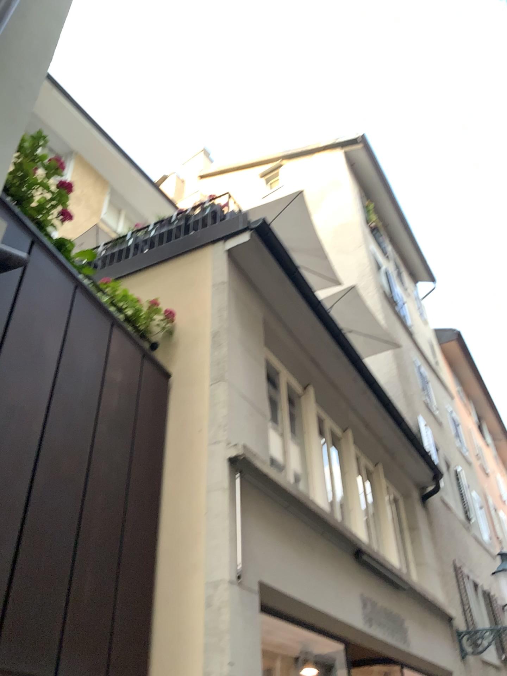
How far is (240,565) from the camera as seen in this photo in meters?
3.79

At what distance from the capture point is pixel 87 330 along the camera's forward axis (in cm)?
373

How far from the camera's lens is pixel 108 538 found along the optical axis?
11.1 ft

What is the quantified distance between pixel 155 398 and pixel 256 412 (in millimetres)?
903

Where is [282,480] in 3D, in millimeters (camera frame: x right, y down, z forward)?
(229, 1178, 4625)

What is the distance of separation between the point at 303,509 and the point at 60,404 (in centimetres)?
249

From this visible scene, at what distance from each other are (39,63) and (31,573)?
293 centimetres

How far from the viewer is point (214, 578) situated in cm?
358

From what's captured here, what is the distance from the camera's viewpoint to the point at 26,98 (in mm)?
3430

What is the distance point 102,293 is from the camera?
4.61m

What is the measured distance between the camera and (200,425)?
168 inches

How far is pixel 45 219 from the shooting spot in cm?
372

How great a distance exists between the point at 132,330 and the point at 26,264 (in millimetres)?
1480

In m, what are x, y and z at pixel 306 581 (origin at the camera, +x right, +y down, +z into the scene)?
(0.42, 1.97, 4.57)

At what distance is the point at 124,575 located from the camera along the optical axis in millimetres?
3457

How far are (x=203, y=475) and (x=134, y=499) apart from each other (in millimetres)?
501

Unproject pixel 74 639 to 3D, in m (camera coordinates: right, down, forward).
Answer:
(-0.91, 1.53, 2.87)

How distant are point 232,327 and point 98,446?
1736 millimetres
